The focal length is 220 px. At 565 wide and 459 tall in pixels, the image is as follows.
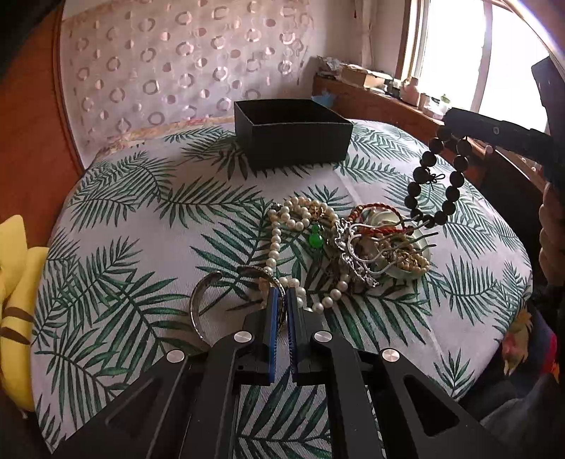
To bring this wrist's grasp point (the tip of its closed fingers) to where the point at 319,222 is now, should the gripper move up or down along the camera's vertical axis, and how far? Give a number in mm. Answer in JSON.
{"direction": "up", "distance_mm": 51}

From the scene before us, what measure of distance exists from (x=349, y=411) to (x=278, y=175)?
0.764ft

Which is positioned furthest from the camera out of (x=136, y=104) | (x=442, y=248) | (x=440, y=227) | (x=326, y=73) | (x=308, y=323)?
(x=326, y=73)

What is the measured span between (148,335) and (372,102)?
1.852 m

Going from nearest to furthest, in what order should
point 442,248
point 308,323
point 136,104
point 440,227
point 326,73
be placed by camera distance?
1. point 308,323
2. point 442,248
3. point 440,227
4. point 136,104
5. point 326,73

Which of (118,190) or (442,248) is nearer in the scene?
(442,248)

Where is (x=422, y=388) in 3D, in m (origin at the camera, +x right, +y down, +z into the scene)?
(0.043, 0.046, 0.044)

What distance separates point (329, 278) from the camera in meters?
0.157

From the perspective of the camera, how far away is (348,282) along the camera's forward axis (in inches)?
5.90

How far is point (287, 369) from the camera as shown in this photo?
0.113 m

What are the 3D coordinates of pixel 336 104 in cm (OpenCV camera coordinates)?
(50.2, -126.2, 169.2)

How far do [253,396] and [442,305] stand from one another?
0.163 meters

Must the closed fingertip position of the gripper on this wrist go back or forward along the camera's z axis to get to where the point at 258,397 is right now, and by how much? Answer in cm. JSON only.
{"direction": "back", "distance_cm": 3.0}

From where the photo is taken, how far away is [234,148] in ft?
0.932

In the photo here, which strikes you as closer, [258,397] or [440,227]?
[258,397]

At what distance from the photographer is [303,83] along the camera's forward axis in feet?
5.972

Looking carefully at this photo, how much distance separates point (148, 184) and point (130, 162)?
10.0 centimetres

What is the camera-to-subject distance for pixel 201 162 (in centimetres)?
25.6

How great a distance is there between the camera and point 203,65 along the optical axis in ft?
4.461

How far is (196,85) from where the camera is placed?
1480mm

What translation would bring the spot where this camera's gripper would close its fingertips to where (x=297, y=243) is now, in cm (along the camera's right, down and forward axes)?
(1.3, -3.2, 4.7)

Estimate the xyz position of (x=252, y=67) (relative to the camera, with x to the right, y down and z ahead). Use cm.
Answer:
(-28.0, -161.3, 154.0)

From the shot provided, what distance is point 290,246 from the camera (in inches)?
6.87

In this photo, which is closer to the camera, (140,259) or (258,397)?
(258,397)

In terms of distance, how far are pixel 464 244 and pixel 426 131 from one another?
1.309 metres

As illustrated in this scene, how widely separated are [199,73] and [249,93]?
542mm

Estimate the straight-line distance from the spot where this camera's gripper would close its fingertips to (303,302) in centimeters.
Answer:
2.0
